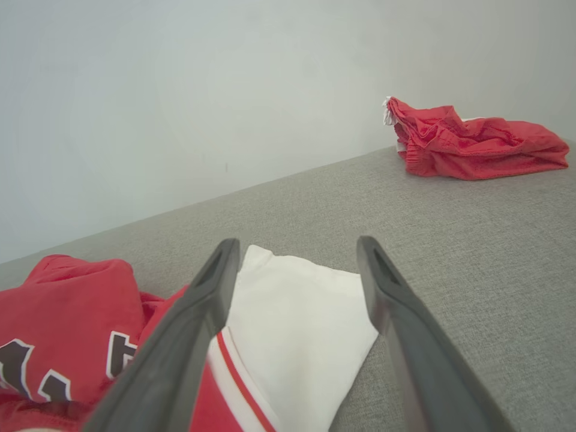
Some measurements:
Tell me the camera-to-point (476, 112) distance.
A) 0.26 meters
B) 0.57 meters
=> B
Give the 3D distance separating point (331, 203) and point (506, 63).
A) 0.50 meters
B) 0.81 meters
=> A
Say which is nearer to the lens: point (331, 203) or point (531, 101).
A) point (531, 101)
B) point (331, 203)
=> B
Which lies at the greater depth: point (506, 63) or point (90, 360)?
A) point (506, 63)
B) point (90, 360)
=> A
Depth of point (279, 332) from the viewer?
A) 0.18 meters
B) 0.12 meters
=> A
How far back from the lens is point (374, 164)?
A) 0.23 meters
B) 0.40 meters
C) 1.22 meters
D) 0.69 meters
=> B
